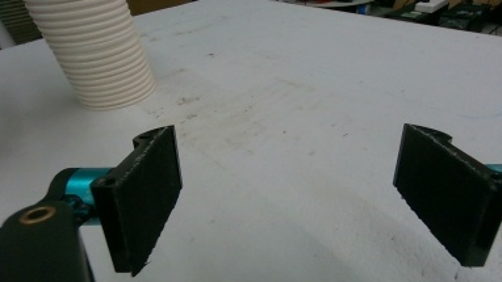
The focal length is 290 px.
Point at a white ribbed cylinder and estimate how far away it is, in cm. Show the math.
Position in the image: (99, 53)
Endpoints: (56, 59), (136, 32)
Span in pixels = sqrt((136 - 56)^2 + (59 - 32)^2) = 84 px
Physical span: about 6.9 cm
Depth = focal length * physical span / span in pixels = 290 * 6.9 / 84 = 23.8 cm
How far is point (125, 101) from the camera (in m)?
0.262
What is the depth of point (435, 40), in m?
0.334
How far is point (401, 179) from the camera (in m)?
0.107
